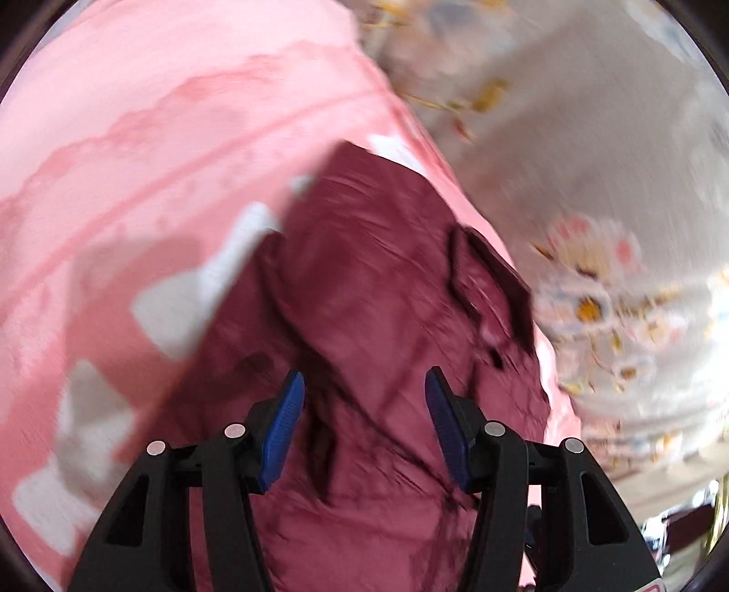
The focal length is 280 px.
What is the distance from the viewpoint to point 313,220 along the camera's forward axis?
185 mm

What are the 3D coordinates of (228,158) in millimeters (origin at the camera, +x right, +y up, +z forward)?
(-103, 110, 172)

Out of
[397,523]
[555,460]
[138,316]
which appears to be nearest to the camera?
[555,460]

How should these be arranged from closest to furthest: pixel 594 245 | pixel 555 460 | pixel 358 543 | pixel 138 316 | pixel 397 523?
pixel 555 460
pixel 138 316
pixel 358 543
pixel 397 523
pixel 594 245

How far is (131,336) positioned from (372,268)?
17.9cm

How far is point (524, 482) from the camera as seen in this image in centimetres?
5.2

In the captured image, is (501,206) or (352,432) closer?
(352,432)

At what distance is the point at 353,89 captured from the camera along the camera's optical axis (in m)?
0.264

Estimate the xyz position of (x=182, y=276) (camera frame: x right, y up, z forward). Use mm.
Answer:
(-104, 17, 135)

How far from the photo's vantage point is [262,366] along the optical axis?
14.5cm

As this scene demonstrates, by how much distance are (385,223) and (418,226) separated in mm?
51

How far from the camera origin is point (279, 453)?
0.258 ft

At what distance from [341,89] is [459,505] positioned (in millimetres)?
458

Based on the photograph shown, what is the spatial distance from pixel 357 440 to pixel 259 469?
0.395 ft

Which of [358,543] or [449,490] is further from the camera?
[449,490]

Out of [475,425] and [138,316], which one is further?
[138,316]

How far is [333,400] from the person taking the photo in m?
0.164

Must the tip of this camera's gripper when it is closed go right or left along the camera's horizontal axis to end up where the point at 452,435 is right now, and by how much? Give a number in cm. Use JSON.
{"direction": "right", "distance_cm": 2.8}

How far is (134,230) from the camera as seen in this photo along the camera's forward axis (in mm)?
118

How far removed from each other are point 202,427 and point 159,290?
7.6cm

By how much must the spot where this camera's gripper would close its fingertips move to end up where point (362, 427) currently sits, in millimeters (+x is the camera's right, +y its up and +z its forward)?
(-2, -47, 46)

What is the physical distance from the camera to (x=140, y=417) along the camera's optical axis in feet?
0.321

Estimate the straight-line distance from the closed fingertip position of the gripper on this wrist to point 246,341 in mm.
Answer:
68

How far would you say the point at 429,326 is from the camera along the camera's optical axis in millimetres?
264

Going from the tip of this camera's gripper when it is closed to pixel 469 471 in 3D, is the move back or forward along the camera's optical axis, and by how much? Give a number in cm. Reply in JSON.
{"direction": "back", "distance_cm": 6.6}

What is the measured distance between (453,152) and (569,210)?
20.9cm

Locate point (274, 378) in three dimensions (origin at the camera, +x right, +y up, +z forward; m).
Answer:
(-0.051, -0.041, 0.148)
